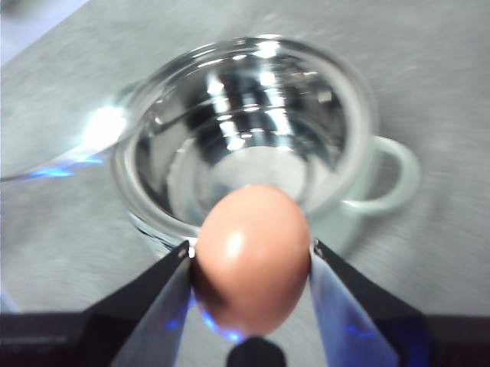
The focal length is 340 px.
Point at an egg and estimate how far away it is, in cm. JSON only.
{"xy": [250, 264], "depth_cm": 10.7}
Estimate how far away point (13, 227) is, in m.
0.467
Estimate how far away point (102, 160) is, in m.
0.506
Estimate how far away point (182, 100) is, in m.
0.394
